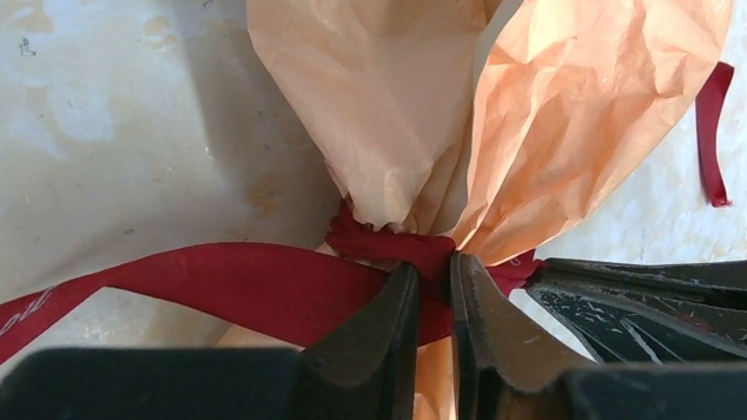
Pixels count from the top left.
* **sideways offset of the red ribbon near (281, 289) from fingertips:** left 44 mm
